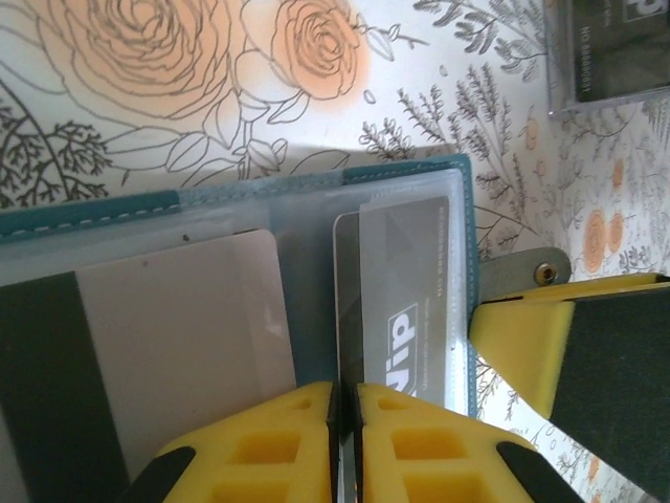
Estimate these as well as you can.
Query: For this image, determine the depth of the tan card located at (178, 336).
A) 0.075 meters
B) 0.130 meters
C) 0.043 meters
Result: A
Query: For this image, determine the depth of pixel (80, 306).
A) 0.065 meters
B) 0.031 meters
Result: A
Query: For this image, determine the depth of pixel (253, 35).
A) 0.091 meters
B) 0.192 meters
C) 0.408 meters
Result: A
Query: For this image, determine the depth of pixel (82, 180).
A) 0.072 meters
B) 0.104 meters
Result: A
Query: For this image, determine the depth of pixel (631, 106).
A) 0.273 meters
B) 0.153 meters
C) 0.085 meters
Result: A
Query: For this image, determine the depth of pixel (168, 467).
A) 0.058 meters
B) 0.082 meters
Result: A
